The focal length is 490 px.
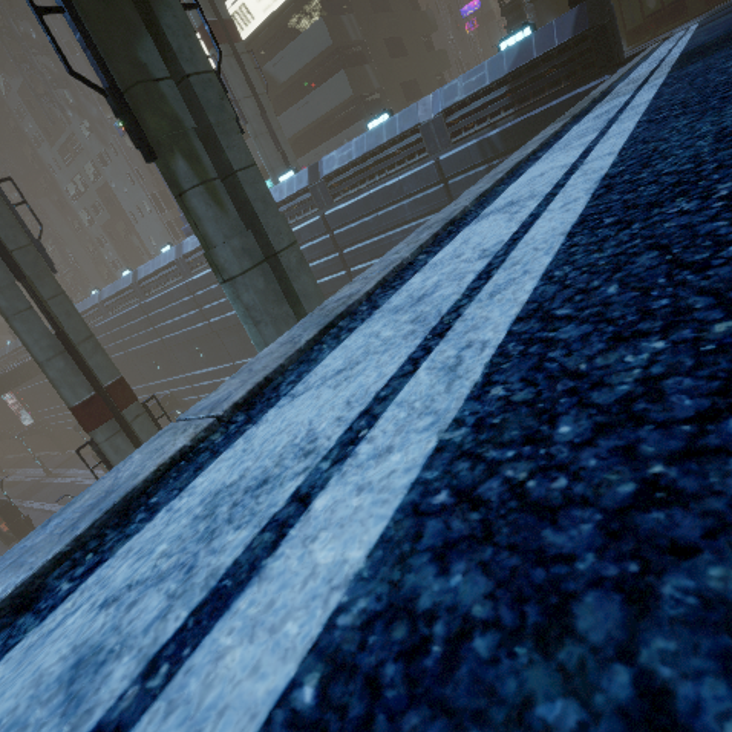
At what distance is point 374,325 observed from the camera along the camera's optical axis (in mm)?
1772

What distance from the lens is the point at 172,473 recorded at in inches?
51.9

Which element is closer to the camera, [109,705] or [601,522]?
[601,522]

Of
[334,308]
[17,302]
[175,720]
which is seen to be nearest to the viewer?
[175,720]

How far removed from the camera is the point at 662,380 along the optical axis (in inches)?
30.0

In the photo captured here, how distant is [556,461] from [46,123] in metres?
67.7

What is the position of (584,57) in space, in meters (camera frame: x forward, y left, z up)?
(16.10, -6.63, 9.48)

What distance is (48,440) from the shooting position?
197 ft

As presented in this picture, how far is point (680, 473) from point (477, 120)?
66.9 ft

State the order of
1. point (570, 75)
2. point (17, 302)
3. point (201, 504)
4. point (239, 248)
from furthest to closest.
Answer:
point (570, 75) > point (17, 302) > point (239, 248) > point (201, 504)

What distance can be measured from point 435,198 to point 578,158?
59.0 feet

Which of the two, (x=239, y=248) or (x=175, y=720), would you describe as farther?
(x=239, y=248)

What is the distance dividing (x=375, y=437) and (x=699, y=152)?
1716mm

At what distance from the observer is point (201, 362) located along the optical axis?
1343 inches

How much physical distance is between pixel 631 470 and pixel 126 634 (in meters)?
0.77

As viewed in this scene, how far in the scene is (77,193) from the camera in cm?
5406

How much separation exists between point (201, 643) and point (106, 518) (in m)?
0.68

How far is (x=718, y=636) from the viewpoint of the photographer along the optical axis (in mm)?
421

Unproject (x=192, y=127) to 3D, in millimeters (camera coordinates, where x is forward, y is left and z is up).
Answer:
(9066, 3272, 4422)

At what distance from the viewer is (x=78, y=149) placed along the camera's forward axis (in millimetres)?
49919

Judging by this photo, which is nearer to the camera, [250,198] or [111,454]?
[250,198]

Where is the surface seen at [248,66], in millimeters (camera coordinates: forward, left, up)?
(25622, 6190, 15490)

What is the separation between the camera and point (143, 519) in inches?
45.5
